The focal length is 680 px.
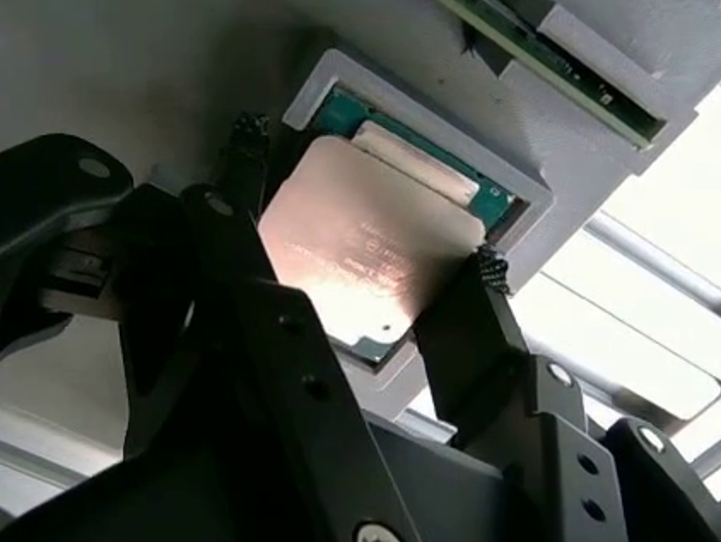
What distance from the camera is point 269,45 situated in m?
0.136

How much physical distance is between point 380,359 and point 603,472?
75 mm

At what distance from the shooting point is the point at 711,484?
0.735ft

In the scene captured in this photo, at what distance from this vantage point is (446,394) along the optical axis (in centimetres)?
13.5

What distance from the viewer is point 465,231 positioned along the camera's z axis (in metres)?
0.144

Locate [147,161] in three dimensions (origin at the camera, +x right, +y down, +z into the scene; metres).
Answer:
(-0.048, -0.024, 0.148)

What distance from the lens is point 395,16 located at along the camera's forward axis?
13.4 cm

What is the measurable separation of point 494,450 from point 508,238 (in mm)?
57

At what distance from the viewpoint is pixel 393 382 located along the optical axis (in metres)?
0.170

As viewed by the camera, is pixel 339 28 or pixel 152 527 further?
pixel 339 28

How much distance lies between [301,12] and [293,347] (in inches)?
3.10

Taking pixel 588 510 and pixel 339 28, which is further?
pixel 339 28

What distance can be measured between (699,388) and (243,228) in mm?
158

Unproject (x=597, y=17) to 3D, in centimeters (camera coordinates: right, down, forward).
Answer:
(4.6, -5.0, 13.6)

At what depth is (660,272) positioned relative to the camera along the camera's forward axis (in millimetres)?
181

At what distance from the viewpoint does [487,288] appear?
0.462ft

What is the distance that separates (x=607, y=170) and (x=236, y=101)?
83mm

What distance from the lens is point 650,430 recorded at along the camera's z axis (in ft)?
0.383

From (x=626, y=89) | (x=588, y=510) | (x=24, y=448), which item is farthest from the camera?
(x=24, y=448)

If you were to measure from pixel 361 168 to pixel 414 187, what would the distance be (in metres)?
0.012

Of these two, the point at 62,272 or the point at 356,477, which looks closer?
the point at 356,477

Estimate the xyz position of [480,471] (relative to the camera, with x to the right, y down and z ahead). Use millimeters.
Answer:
(16, 26, 91)

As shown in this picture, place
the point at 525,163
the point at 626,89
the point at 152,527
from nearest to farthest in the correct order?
the point at 152,527 → the point at 626,89 → the point at 525,163
